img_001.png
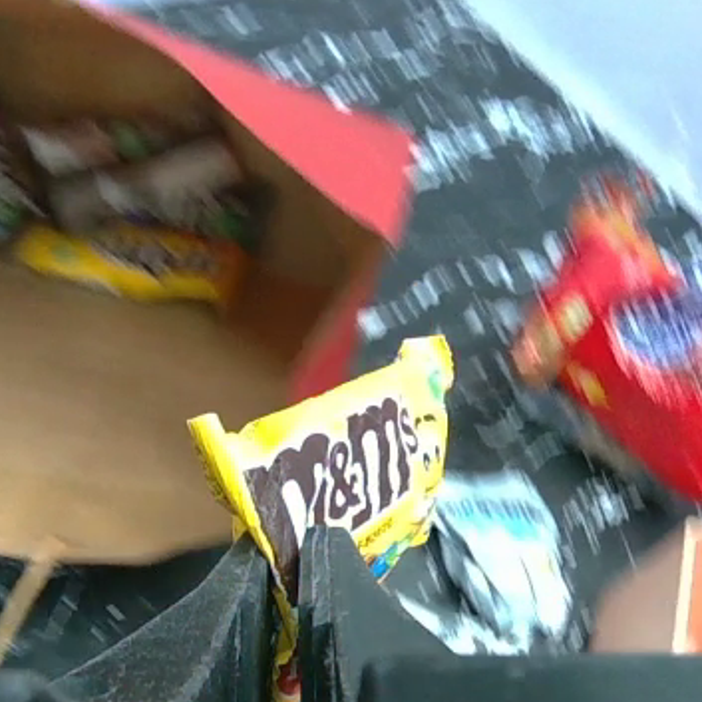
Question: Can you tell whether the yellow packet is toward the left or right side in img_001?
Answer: Left

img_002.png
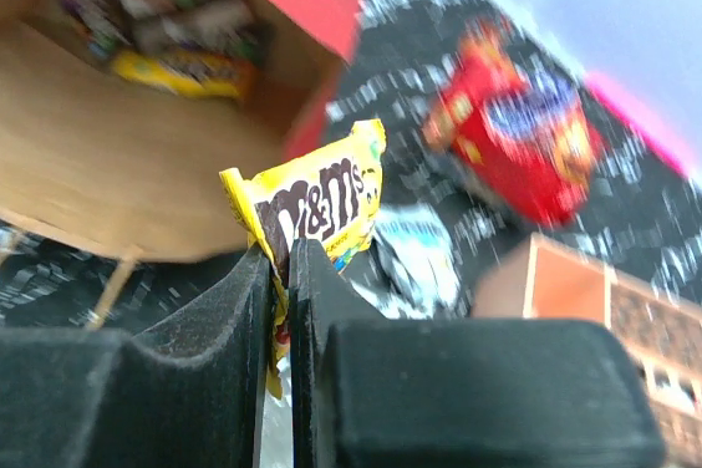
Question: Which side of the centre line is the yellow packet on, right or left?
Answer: Left

